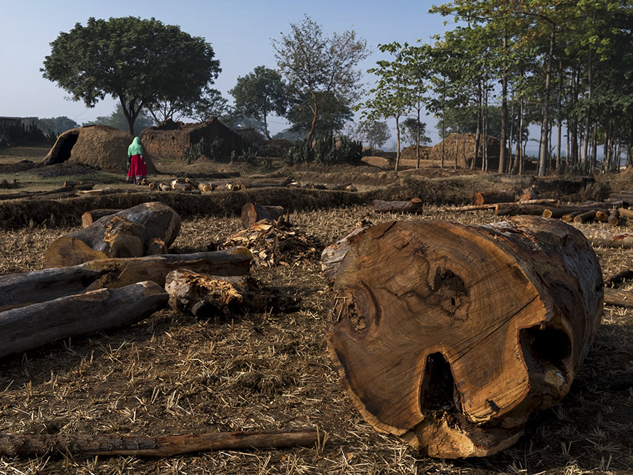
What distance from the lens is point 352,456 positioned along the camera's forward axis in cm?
238

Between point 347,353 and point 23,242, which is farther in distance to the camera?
point 23,242

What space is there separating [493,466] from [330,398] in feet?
3.15

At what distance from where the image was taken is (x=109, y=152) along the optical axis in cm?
1838

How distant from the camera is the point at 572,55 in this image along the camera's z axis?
32.5 metres

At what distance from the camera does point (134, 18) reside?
3464 centimetres

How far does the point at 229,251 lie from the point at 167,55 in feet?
111

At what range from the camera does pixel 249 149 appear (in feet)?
97.9

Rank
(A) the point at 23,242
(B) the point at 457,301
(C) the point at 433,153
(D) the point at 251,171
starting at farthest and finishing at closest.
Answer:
(C) the point at 433,153, (D) the point at 251,171, (A) the point at 23,242, (B) the point at 457,301

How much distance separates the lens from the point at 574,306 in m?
2.45

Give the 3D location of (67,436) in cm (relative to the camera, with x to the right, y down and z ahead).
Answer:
(-119, 96, 235)

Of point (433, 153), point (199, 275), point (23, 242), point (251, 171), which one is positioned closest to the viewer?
point (199, 275)

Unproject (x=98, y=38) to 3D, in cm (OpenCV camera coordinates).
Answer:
(-1484, -1355, 3336)

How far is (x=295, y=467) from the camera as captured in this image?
2.27m

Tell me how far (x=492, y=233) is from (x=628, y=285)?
4.16 m

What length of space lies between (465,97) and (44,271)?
28503 mm

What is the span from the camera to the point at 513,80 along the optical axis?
25.7 m

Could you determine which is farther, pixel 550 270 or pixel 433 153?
pixel 433 153

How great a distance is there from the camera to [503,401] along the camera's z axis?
6.95 ft

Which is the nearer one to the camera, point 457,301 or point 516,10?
point 457,301

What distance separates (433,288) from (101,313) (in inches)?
103

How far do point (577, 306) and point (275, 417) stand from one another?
5.41ft

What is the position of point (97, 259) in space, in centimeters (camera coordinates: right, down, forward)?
(-220, 23, 494)
